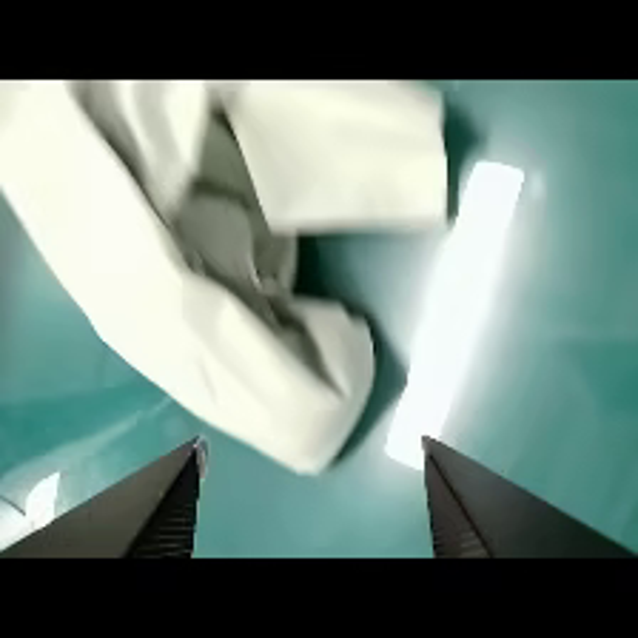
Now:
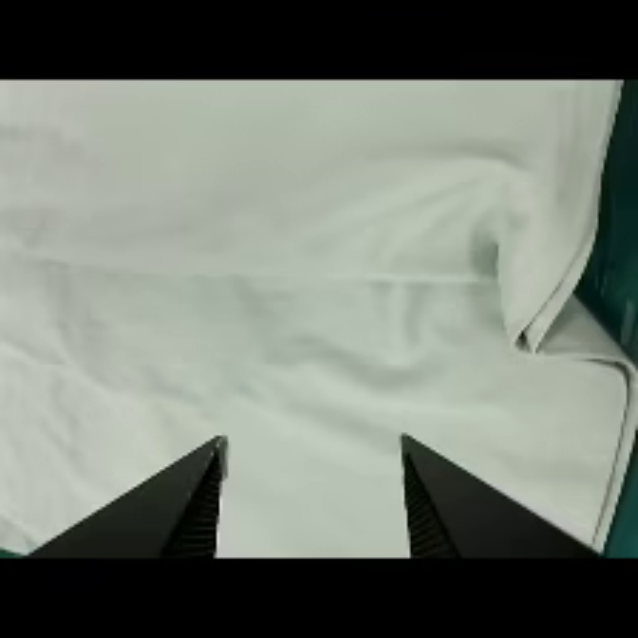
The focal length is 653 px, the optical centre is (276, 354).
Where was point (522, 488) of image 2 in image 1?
out of view
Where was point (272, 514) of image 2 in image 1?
[463, 434]
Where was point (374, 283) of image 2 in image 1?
out of view
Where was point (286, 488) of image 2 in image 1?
[491, 404]
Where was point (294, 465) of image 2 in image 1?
[510, 376]
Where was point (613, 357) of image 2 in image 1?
out of view
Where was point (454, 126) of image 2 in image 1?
out of view
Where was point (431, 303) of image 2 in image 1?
out of view
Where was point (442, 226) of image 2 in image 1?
out of view
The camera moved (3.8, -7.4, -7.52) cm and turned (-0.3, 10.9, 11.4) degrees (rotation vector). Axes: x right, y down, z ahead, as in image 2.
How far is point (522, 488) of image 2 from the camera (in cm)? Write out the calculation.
Match in image 1: out of view, so can't triangulate
Depth by eye ≈ 33.9 cm
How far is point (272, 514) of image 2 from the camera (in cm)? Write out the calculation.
Match in image 1: (463, 434)
Lens distortion: small
Corrected for the turn = (463, 434) rotated by (0.3, -10.9, -11.4) degrees = (346, 403)
Disparity in y = 403 - 514 = -111 px
Pixels from centre = 403 - 354 = 49 px
Depth = (focal length * move down - pixels from centre * move ahead) / disparity = (653 * (-7.4) - 49 * (-7.52)) / (-111) = (-4832.2 - (-368.48)) / (-111) = -4463.72 / (-111) = 40.2 cm
